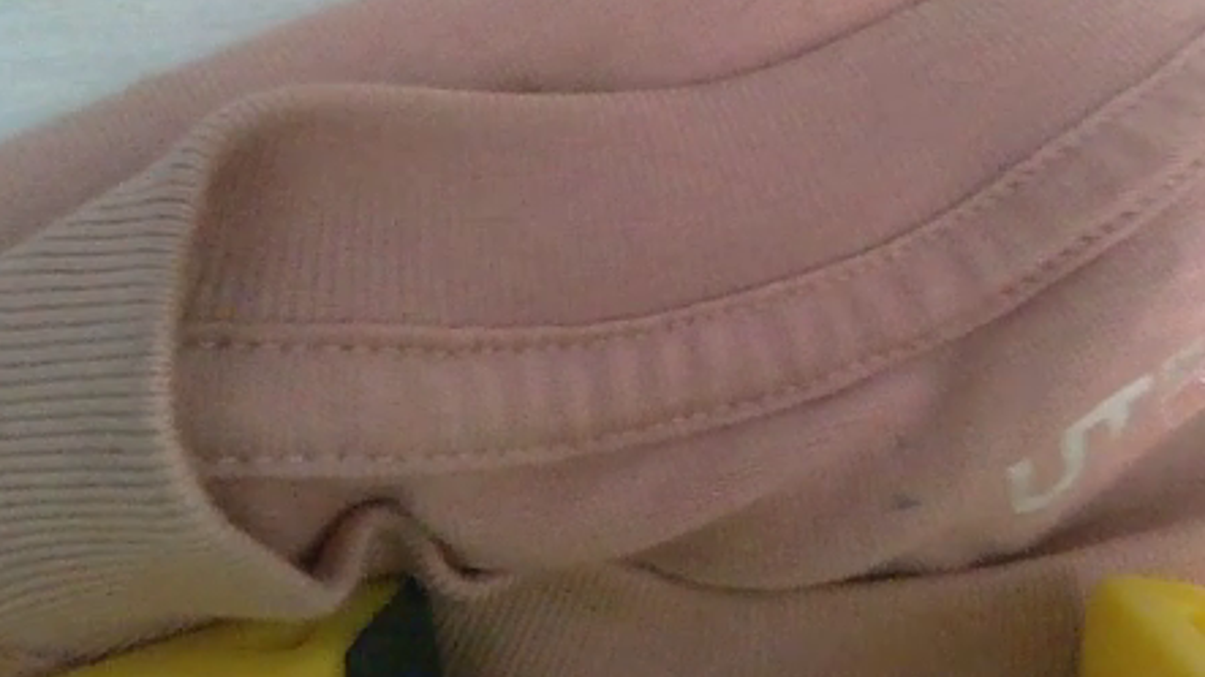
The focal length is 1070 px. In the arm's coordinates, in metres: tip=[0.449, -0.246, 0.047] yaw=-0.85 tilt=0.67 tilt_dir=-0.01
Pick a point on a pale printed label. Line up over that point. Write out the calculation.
Pale printed label: pixel (1132, 428)
Where the gripper would land: (756, 632)
Error right in the image: about 0.035 m
Error up in the image: about 0.016 m
Image right, in the arm's axes = (cos(yaw), sin(yaw)) = (cos(-0.85), sin(-0.85)) = (0.660, -0.751)
Image up, in the arm's axes = (-sin(yaw), cos(yaw)) = (0.751, 0.660)
Move = error right * image right + error up * image up = 0.035 * (0.660, -0.751) + 0.016 * (0.751, 0.660) = (0.035, -0.016) m
Goal = tip + move = (0.449, -0.246) + (0.035, -0.016) = (0.484, -0.262) m
Length of the move = sqrt(0.035^2 + (-0.016)^2) = 0.038 m
Lined up to begin with (within 0.02 m)? 0.038 >= 0.02, so no
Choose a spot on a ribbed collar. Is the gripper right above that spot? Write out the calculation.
Ribbed collar: pixel (762, 346)
Where the gripper would land: (756, 632)
Error right in the image: about -0.003 m
Error up in the image: about 0.025 m
Image right, in the arm's axes = (cos(yaw), sin(yaw)) = (cos(-0.85), sin(-0.85)) = (0.660, -0.751)
Image up, in the arm's axes = (-sin(yaw), cos(yaw)) = (0.751, 0.660)
Move = error right * image right + error up * image up = -0.003 * (0.660, -0.751) + 0.025 * (0.751, 0.660) = (0.017, 0.019) m
Goal = tip + move = (0.449, -0.246) + (0.017, 0.019) = (0.466, -0.227) m
Length of the move = sqrt(0.017^2 + 0.019^2) = 0.025 m
Lined up (within 0.02 m)? 0.025 >= 0.02, so no
